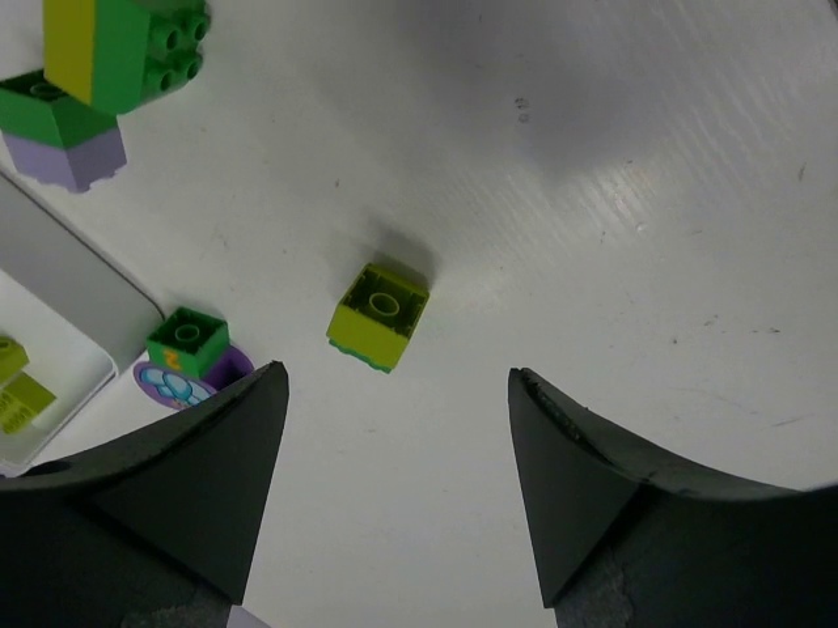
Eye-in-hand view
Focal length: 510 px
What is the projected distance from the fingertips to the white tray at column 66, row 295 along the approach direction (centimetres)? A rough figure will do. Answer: approximately 10 cm
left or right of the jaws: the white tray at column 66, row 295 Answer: left
